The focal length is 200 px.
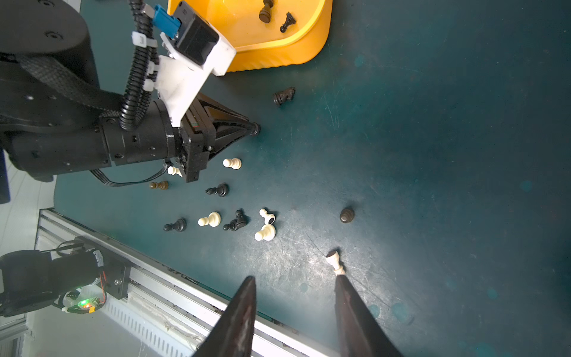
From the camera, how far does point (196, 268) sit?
34.1cm

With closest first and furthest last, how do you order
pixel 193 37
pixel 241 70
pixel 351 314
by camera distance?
pixel 351 314 < pixel 193 37 < pixel 241 70

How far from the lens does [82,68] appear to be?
0.129 m

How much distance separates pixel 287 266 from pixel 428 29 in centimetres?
32.5

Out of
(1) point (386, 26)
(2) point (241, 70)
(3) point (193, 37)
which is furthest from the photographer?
(2) point (241, 70)

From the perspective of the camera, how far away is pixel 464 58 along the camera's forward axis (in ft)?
0.716

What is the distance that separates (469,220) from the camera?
0.208 meters

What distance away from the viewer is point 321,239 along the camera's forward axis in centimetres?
26.4

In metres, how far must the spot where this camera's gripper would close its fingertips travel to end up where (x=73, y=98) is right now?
0.178

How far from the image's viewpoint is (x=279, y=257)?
284 millimetres

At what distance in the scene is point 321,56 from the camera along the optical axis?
0.279m

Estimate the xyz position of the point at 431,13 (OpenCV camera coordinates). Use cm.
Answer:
(16.6, -17.6, 23.2)

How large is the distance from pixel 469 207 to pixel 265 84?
0.970ft

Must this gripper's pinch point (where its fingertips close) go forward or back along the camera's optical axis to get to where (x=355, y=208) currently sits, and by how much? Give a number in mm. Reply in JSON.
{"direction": "forward", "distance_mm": 156}

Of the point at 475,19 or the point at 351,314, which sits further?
the point at 475,19

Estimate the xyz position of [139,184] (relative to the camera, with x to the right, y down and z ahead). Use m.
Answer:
(-0.305, 0.016, 0.410)

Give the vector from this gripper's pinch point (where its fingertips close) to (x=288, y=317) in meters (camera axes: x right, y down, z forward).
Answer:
(-0.001, 0.131, 0.180)

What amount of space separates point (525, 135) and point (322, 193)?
209 millimetres

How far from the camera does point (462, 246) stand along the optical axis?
0.686 ft

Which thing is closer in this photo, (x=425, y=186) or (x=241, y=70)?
(x=425, y=186)

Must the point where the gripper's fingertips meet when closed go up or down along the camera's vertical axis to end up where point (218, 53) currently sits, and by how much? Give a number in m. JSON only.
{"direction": "up", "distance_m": 0.151}

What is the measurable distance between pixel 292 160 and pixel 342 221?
103 mm

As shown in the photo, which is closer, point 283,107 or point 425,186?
point 425,186

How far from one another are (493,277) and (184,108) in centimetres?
34.0

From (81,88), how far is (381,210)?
0.285 m

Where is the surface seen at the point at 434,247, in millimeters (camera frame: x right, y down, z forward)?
(159, 73, 218)

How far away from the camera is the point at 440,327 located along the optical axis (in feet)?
0.695
